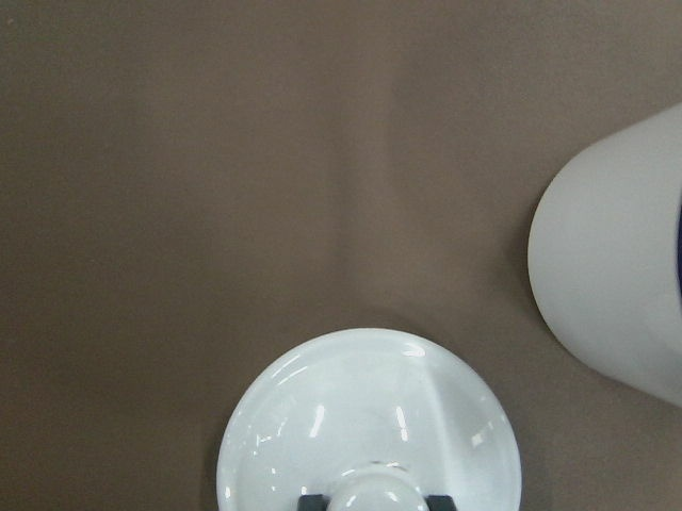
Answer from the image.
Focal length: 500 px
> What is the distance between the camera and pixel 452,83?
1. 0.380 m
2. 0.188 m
2.
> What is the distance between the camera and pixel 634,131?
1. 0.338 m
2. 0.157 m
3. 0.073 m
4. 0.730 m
2.
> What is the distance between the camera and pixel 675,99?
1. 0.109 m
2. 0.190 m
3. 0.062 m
2.
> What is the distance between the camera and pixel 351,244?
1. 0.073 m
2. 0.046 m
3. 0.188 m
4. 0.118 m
3.
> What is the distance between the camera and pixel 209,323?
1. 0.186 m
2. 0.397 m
1.
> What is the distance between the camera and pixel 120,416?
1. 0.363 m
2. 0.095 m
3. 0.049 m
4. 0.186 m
4.
